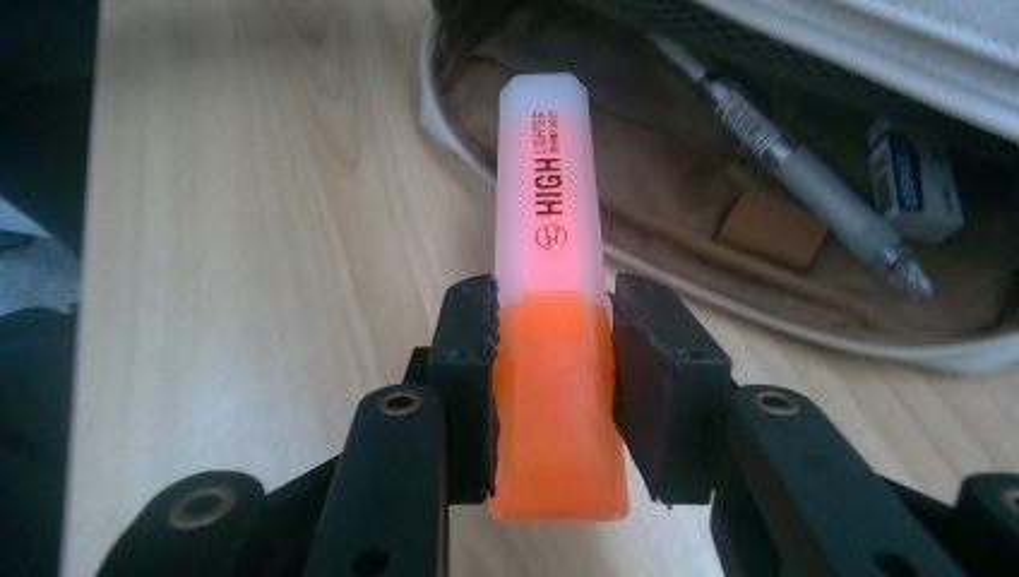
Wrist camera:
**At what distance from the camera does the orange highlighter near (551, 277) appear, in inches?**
About 3.6 in.

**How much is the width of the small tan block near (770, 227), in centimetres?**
Around 2.6 cm across.

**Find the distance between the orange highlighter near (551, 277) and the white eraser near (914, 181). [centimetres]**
Somewhere around 13.3 cm.

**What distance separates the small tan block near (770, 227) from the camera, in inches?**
Close to 6.1 in.

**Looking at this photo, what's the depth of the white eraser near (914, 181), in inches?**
Maybe 6.1 in.

